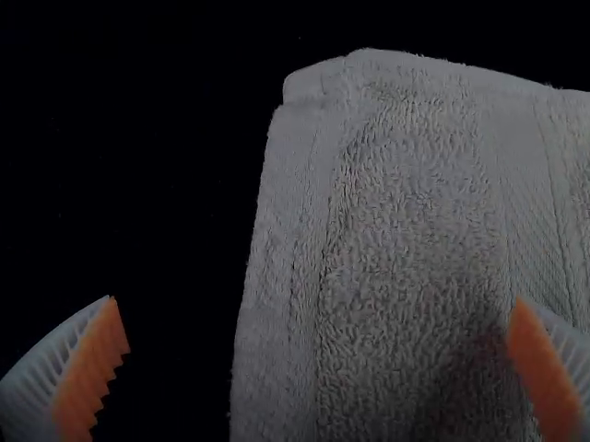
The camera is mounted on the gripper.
Query: which one is more distant the surface at (407, 395) or the surface at (416, 95)
Result: surface at (416, 95)
Query: Estimate how far from the lens the surface at (495, 416) is. (in millimeters)
Result: 108
Query: Let me know the depth of the surface at (387, 326). (in millimeters)
Result: 115
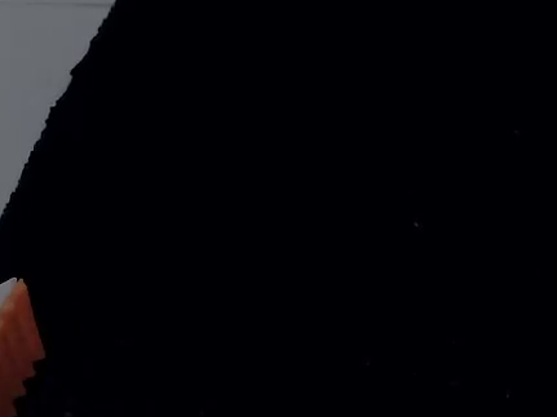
Query: which one is more distant the surface at (9, 332) or the surface at (12, 115)
Result: surface at (12, 115)
Query: Estimate how far from the lens the surface at (54, 85) is. (in millimeters)
Result: 269
Query: Let me know the depth of the surface at (76, 60). (in millimeters)
Result: 275
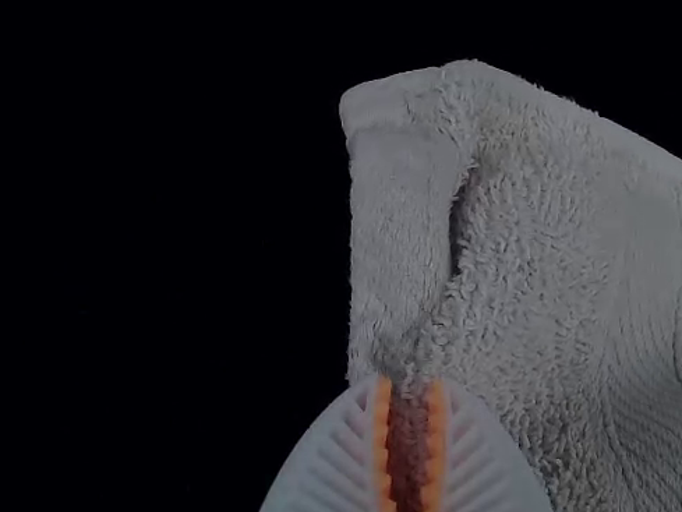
Query: Estimate how far from the lens the surface at (423, 95) is. (in millimeters)
Result: 157
Query: Let me know the depth of the surface at (414, 84). (in millimeters)
Result: 158
